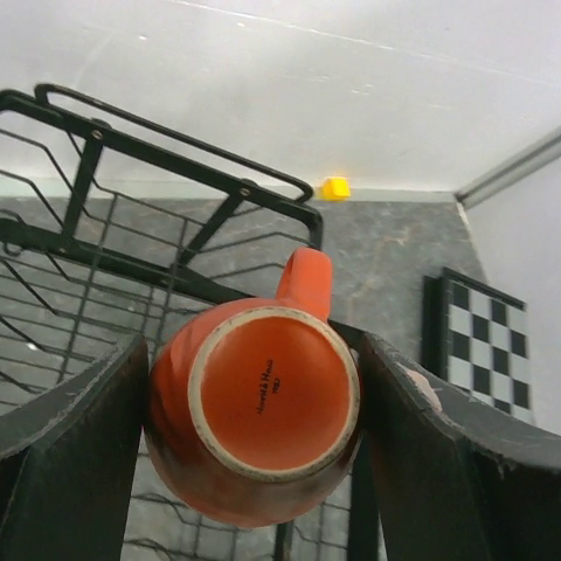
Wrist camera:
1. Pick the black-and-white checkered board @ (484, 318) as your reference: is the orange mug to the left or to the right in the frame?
Left
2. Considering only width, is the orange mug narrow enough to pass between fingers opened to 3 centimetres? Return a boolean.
False
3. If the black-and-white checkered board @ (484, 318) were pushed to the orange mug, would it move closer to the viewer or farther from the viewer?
Closer
